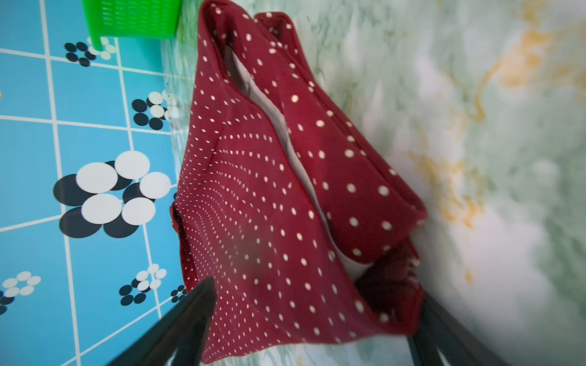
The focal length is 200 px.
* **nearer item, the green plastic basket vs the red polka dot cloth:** the red polka dot cloth
